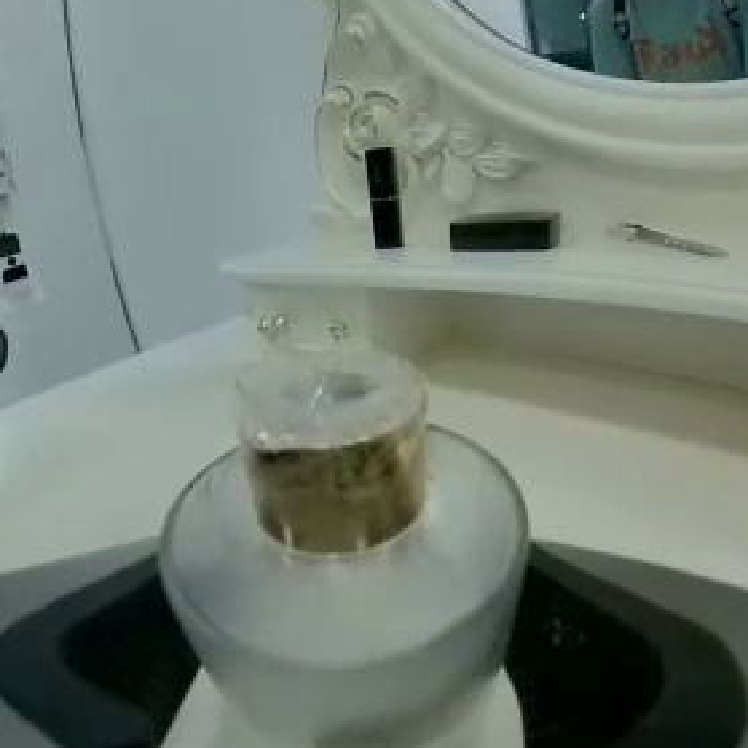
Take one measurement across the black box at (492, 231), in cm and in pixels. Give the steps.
Physical size ≈ 6.5 cm
Endpoints: (451, 231), (558, 231)
Apparent size = 558 - 451 = 107 px
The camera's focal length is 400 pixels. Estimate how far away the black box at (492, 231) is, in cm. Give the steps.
Depth = focal length × physical size / apparent size = 400 × 6.5 / 107 = 24.3 cm
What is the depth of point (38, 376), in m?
1.22
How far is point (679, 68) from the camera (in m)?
0.19
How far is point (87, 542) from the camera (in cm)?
18.7
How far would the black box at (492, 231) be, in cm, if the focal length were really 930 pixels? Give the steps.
Depth = focal length × physical size / apparent size = 930 × 6.5 / 107 = 56.5 cm
